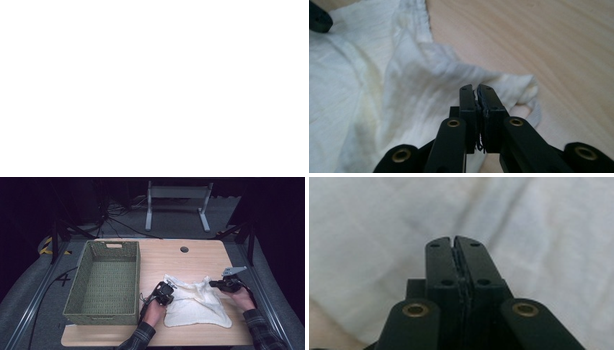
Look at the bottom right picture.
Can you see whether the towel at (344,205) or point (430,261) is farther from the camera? The towel at (344,205).
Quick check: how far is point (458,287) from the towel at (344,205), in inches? Approx. 2.7 inches.
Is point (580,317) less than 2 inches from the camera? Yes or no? No.
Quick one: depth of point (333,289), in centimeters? Approx. 11.0 centimeters.
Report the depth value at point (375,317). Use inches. Approx. 4.4 inches.
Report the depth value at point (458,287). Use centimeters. Approx. 8.0 centimeters.
